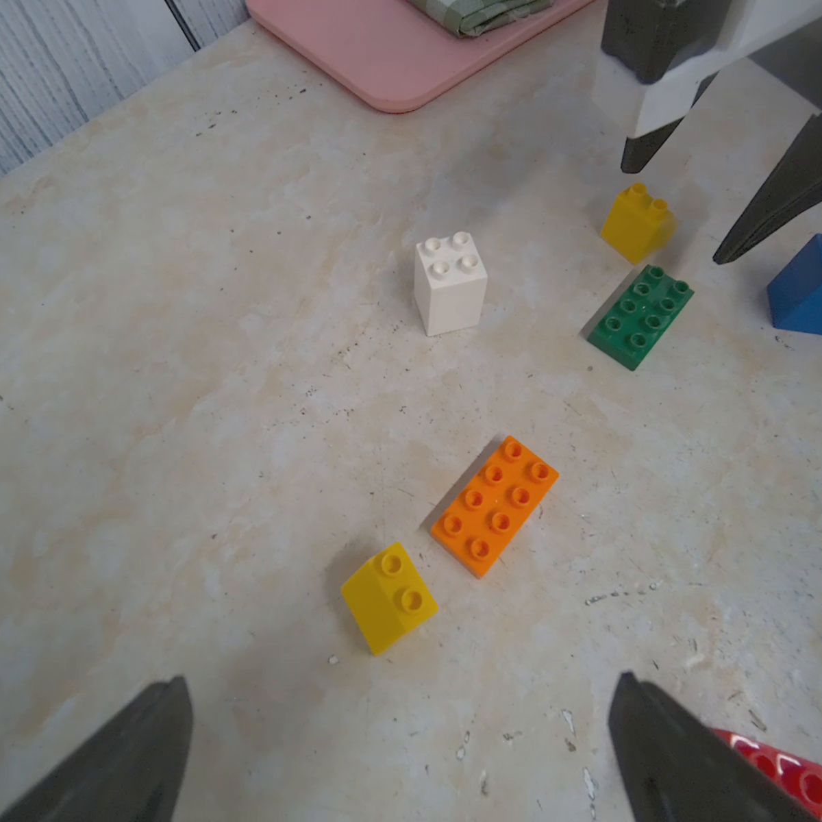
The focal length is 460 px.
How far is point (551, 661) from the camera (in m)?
0.201
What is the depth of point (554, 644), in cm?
20.3
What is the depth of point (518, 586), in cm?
21.3
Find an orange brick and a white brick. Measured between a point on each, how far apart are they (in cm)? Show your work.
Orange brick: pixel (488, 515), depth ≈ 21.8 cm
White brick: pixel (451, 278), depth ≈ 23.8 cm
Difference in the image plane ≈ 11.2 cm
Depth difference = 23.8 - 21.8 = 2.0 cm
Distance = √(difference in the image plane² + depth difference²) = √(11.2² + 2.0²) = 11.4 cm
